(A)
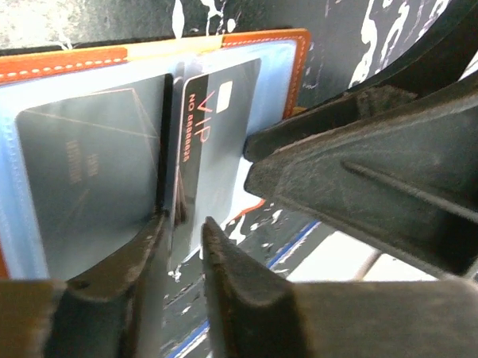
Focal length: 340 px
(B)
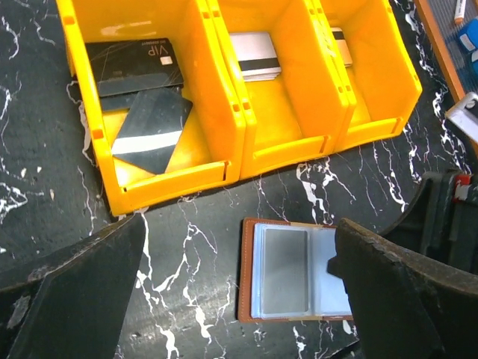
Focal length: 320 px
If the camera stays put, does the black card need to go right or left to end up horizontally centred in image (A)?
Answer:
Right
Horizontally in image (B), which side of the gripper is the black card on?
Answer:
Left
